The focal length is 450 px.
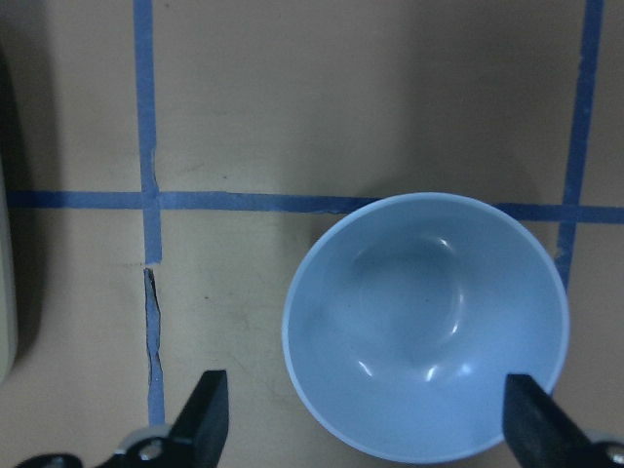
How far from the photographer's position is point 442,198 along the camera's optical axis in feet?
0.662

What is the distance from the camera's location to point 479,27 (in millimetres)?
235

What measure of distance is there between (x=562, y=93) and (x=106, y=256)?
10.62 inches

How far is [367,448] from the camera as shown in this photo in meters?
0.221

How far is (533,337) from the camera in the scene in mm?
228

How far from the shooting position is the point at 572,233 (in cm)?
25.7

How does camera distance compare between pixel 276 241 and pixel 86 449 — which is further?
pixel 86 449

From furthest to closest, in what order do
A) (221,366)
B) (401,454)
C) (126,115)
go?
(221,366) → (126,115) → (401,454)

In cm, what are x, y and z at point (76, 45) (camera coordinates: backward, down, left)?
(-24.1, -10.2, 12.7)

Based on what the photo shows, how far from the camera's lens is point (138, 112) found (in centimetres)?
24.8

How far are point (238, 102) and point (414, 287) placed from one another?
141 mm

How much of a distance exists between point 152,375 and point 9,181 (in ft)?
0.460

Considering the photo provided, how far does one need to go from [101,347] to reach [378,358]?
0.550ft

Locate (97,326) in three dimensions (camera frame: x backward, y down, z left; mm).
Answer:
(-273, 55, 131)

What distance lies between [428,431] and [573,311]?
0.115 meters

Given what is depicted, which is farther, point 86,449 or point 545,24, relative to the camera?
point 86,449

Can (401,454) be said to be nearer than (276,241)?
Yes

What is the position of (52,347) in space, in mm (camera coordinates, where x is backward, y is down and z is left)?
(-276, 68, 161)

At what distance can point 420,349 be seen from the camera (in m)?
0.263

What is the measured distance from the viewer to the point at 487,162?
0.817 ft

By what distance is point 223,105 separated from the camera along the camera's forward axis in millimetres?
246

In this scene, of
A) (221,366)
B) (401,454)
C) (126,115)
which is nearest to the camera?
(401,454)

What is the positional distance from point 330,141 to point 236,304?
0.360ft
